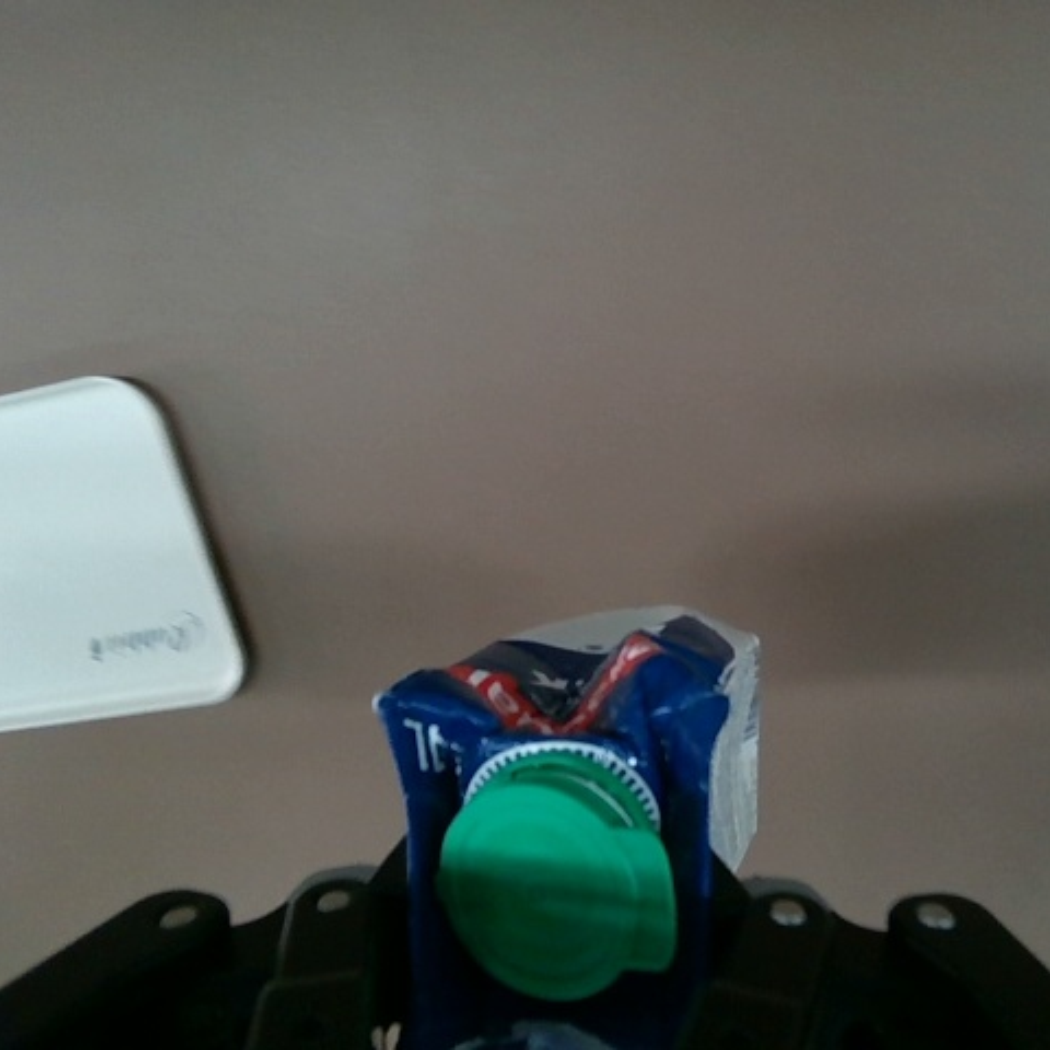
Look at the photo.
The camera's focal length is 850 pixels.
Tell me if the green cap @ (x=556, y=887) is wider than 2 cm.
yes
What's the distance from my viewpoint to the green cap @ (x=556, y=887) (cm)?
approx. 11.1 cm
